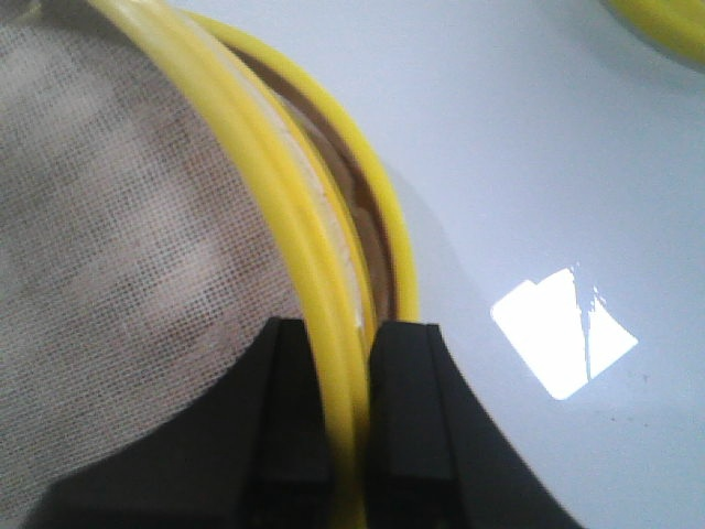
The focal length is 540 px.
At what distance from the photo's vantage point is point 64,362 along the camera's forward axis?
0.158m

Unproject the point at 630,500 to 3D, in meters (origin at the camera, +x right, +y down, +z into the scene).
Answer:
(0.121, 0.113, 0.237)

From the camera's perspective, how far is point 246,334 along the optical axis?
0.146m

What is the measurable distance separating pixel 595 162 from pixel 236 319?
0.183m

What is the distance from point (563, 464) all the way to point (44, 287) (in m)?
0.214

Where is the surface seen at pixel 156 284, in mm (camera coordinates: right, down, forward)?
(-54, 12, 148)

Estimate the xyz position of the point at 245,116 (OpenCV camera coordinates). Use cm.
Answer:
(-1.8, -2.0, 8.8)

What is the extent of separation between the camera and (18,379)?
0.529ft

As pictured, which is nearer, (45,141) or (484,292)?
(45,141)

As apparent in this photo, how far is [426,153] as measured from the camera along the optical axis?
24.4 centimetres

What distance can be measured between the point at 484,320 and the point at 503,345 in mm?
14

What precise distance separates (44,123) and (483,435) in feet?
0.457

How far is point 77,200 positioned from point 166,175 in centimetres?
2.8

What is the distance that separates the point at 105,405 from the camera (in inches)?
6.13

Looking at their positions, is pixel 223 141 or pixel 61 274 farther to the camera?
pixel 61 274

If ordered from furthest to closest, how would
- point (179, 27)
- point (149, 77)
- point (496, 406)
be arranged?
point (496, 406)
point (149, 77)
point (179, 27)

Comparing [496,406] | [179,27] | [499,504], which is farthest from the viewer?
[496,406]

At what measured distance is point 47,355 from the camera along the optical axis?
159 mm

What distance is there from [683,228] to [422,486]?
8.91 inches

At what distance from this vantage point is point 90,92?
0.146 m

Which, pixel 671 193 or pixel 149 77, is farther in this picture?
pixel 671 193

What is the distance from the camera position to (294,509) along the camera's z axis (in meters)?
0.073

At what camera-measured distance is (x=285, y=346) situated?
103 millimetres
